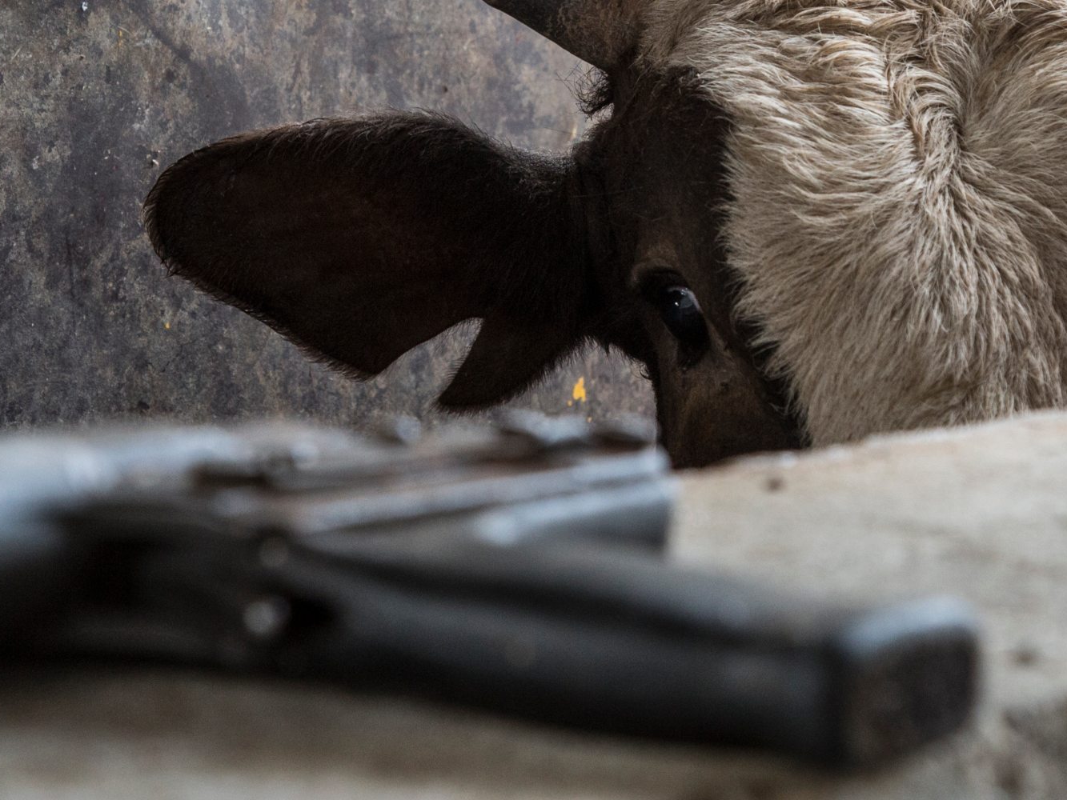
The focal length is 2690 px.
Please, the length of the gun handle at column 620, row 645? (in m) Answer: Somewhere around 0.126 m.
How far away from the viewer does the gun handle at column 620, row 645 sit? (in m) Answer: Close to 0.414 m.
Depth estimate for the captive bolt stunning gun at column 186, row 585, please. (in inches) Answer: Close to 17.7 in.
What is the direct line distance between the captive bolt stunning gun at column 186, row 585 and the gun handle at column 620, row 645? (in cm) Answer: Best guess: 8.0 cm.
